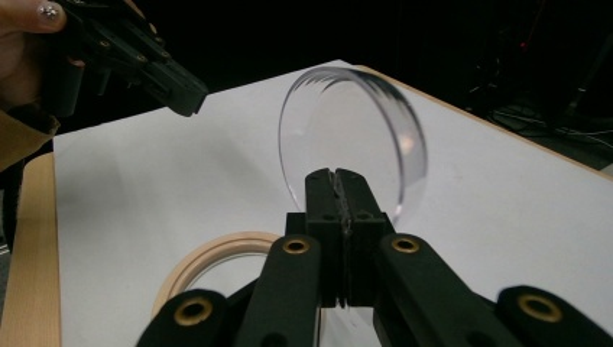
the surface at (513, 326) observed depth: 51 millimeters
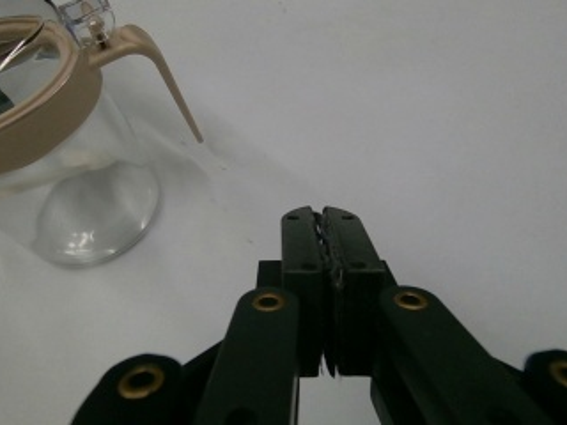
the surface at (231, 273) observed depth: 189 millimeters
